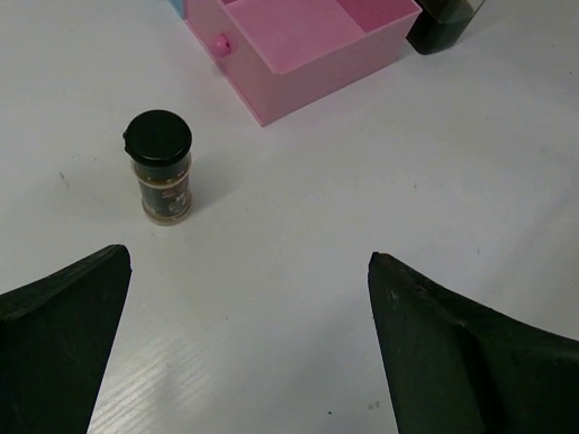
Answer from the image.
Which is nearer in depth, the spot at pixel (404, 27) or the spot at pixel (231, 294)?
The spot at pixel (231, 294)
Distance, the spot at pixel (464, 6) to the spot at pixel (160, 56)? Report lengths in millimetres.
299 mm
Can you tell how far the pink tray located at (242, 64) is from the camera? Report lengths in millimetres.
378 mm
